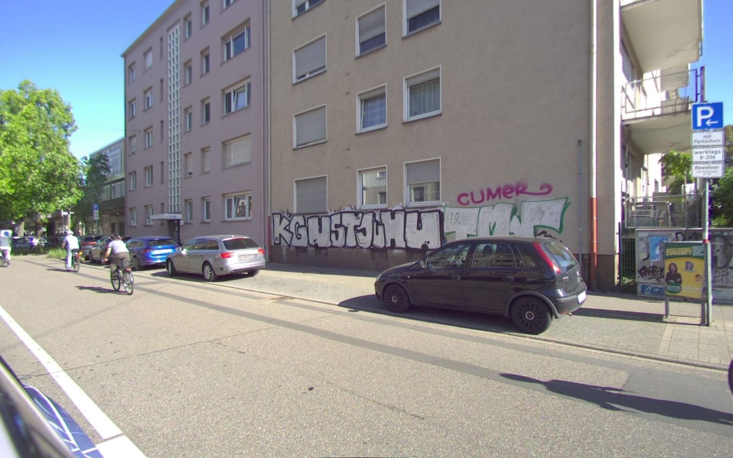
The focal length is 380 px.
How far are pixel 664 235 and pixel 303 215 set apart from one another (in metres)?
11.9

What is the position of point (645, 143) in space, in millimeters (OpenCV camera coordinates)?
(8545, -2472, 11455)

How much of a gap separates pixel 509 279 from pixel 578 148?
16.8 feet

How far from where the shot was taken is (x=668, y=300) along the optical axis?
25.2 ft

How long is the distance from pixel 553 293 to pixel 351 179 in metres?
9.57

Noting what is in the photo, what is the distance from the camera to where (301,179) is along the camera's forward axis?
16.0m

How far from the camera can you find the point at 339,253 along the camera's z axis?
575 inches

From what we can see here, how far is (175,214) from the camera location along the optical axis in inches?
968

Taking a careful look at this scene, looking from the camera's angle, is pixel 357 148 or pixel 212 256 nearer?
pixel 212 256

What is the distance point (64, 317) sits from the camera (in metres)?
7.22

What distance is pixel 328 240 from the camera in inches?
588

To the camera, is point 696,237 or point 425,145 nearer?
point 696,237

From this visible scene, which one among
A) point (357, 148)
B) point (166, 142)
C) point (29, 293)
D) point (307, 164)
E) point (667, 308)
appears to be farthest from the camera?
point (166, 142)

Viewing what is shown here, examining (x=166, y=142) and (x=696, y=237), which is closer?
(x=696, y=237)

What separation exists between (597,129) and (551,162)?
1.16 meters

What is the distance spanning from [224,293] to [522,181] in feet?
27.7

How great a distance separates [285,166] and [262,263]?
18.2 ft

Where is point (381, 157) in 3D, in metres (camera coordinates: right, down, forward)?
(0.72, -2.35, 13.16)

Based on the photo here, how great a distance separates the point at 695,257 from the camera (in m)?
5.99

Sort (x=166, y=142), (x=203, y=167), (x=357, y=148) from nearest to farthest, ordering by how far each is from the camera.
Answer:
(x=357, y=148) → (x=203, y=167) → (x=166, y=142)

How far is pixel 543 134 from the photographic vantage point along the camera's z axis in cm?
971

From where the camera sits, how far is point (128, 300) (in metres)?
9.22

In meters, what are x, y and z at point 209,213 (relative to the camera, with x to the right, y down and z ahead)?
(-9.01, -0.85, 22.66)
